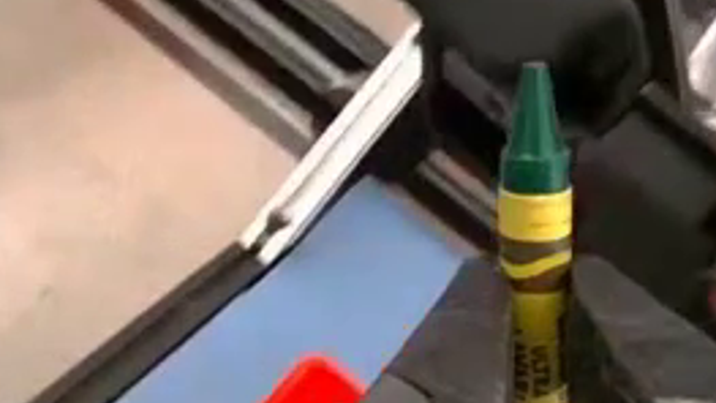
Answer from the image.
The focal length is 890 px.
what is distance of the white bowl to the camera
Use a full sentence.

I don't see the white bowl anywhere in the frame.

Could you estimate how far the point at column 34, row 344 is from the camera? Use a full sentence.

The distance between the camera and the point at column 34, row 344 comes out to 1.250 metres.

